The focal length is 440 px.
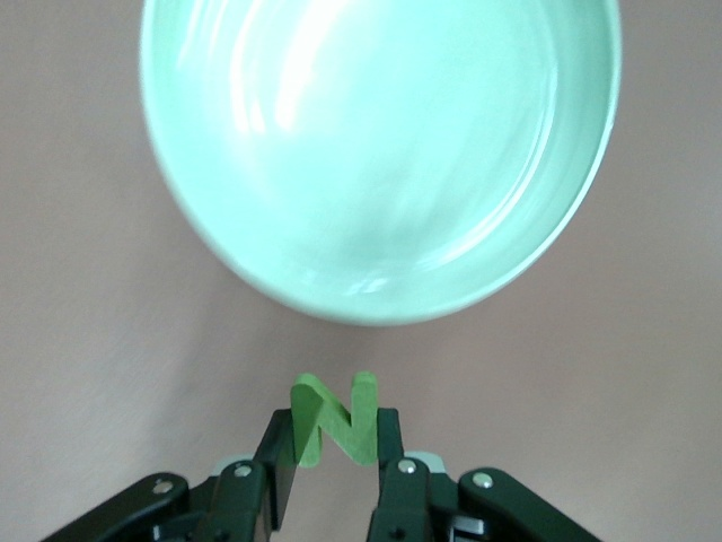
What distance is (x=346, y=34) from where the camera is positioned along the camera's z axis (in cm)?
18.8

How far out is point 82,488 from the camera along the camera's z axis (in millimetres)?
229

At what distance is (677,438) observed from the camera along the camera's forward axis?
287 mm

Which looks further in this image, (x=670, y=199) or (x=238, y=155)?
(x=670, y=199)

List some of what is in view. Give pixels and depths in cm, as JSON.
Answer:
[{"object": "pale green plate", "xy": [372, 158], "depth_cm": 20.4}]

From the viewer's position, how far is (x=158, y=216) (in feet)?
0.65

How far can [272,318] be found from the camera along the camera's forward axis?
8.68 inches

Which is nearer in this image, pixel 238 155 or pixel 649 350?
pixel 238 155

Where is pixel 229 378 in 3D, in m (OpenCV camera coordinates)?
(-0.069, 0.055, 0.225)

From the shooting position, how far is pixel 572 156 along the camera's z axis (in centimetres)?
20.8

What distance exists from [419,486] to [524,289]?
15.6 centimetres

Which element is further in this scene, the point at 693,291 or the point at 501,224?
the point at 693,291

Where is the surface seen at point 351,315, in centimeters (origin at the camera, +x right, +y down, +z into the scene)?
(-0.6, 2.0, 20.4)

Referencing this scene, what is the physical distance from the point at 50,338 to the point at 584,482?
0.32 meters

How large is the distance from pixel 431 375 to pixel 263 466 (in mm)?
140

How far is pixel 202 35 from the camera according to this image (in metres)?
0.18

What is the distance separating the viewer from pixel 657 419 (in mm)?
280

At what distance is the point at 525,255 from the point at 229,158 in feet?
0.48
